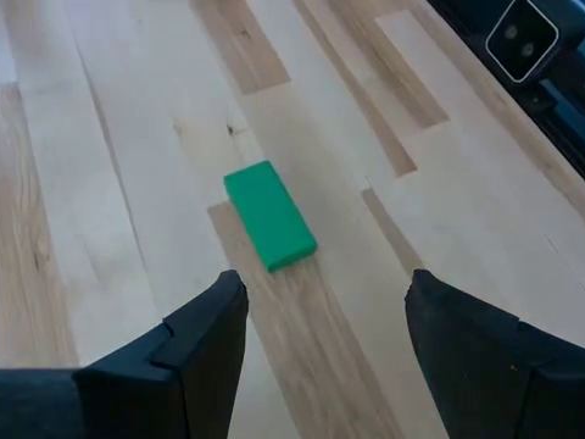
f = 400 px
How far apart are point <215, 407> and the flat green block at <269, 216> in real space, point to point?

5.9 inches

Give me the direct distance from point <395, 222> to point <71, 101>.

8.9 inches

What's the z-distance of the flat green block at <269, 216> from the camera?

8.6 inches

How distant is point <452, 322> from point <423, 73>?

10.0 inches

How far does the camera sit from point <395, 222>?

9.3 inches

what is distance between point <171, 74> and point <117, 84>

1.5 inches

